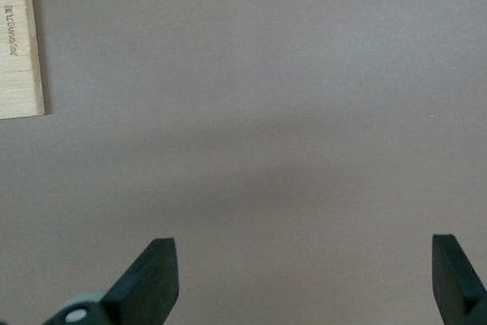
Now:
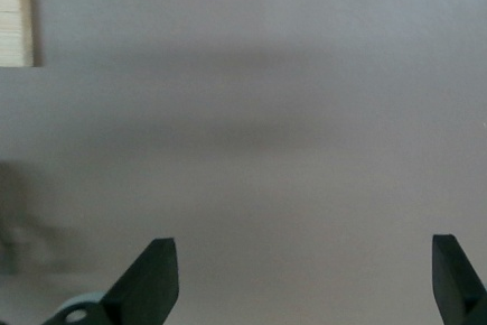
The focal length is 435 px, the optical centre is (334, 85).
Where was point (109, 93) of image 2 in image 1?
[109, 129]
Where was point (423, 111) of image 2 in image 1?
[377, 111]
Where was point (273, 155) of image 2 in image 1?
[253, 165]
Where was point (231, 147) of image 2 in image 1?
[216, 163]
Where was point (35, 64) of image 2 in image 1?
[46, 112]
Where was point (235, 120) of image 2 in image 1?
[218, 139]
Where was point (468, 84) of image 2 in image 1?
[411, 83]
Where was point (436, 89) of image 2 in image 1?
[384, 90]
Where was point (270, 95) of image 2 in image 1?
[245, 114]
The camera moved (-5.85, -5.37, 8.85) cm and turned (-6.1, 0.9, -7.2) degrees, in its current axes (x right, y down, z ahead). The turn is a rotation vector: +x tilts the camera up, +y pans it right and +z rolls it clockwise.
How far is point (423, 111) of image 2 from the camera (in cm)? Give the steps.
Match in image 1: (377, 111)
Lens distortion: small
Without the rotation = (377, 111) rotated by (6.1, -0.9, 7.2) degrees = (369, 70)
Shift in x = 369 - 423 = -54 px
Pixels from centre = 369 - 334 = 35 px
Depth = (focal length * move right - pixels from centre * move ahead) / shift = (435 * (-5.85) - 35 * 8.85) / (-54) = (-2544.75 - 309.75) / (-54) = -2854.5 / (-54) = 52.9 cm
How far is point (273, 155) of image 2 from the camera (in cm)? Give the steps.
Match in image 1: (253, 165)
Lens distortion: small
Without the rotation = (253, 165) rotated by (6.1, -0.9, 7.2) degrees = (241, 107)
Shift in y = 107 - 155 = -48 px
Pixels from centre = 107 - 85 = 22 px
Depth = (focal length * move down - pixels from centre * move ahead) / shift = (435 * (-5.37) - 22 * 8.85) / (-48) = (-2335.95 - 194.7) / (-48) = -2530.65 / (-48) = 52.7 cm
